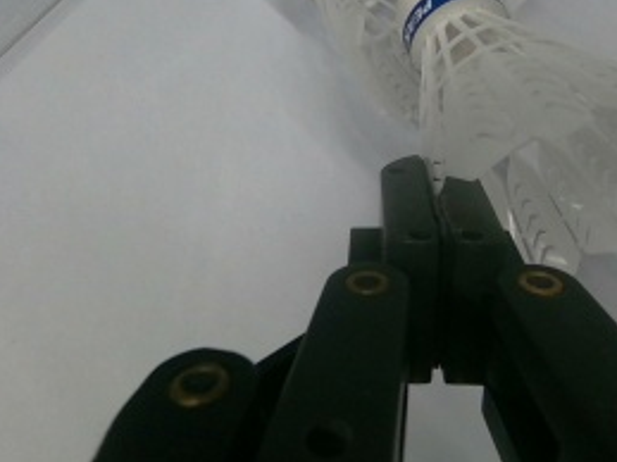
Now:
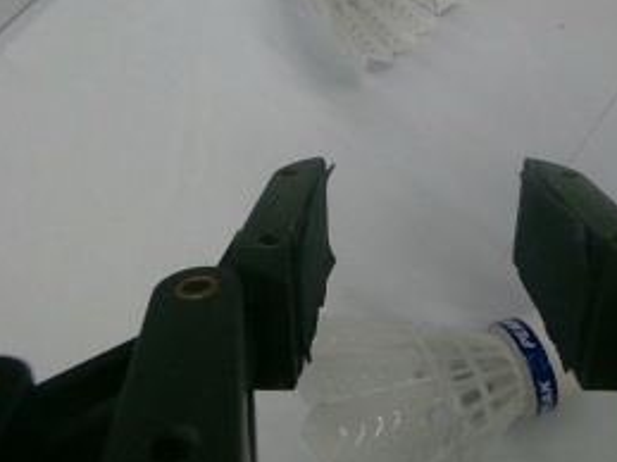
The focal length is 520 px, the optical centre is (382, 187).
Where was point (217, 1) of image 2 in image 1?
[246, 61]
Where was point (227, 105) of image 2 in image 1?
[249, 218]
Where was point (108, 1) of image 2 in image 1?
[112, 44]
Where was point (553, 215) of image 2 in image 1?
on the gripper
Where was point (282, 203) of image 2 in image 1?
on the gripper
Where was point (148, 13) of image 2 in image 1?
[159, 67]
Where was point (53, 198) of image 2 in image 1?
[32, 315]
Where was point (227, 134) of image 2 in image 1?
[246, 260]
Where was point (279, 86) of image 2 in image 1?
[317, 200]
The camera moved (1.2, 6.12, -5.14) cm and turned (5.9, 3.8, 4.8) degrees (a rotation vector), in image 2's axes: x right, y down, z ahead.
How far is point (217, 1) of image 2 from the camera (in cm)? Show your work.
In image 1: (246, 61)
Lens distortion: small
With the camera's turn undone = (246, 61) rotated by (-5.9, -3.8, -4.8) degrees = (203, 128)
Disparity in y = 128 - 1 = 127 px
Pixels from centre = 128 - 187 = -59 px
Depth = (focal length × move down - pixels from centre × move ahead) / disparity = (520 × 6.12 - (-59) × (-5.14)) / 127 = (3182.4 - 303.26) / 127 = 2879.14 / 127 = 22.7 cm
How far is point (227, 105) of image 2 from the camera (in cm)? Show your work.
In image 1: (249, 218)
Lens distortion: small
With the camera's turn undone = (249, 218) rotated by (-5.9, -3.8, -4.8) degrees = (215, 286)
Disparity in y = 286 - 105 = 181 px
Pixels from centre = 286 - 187 = 99 px
Depth = (focal length × move down - pixels from centre × move ahead) / disparity = (520 × 6.12 - 99 × (-5.14)) / 181 = (3182.4 - (-508.86)) / 181 = 3691.26 / 181 = 20.4 cm
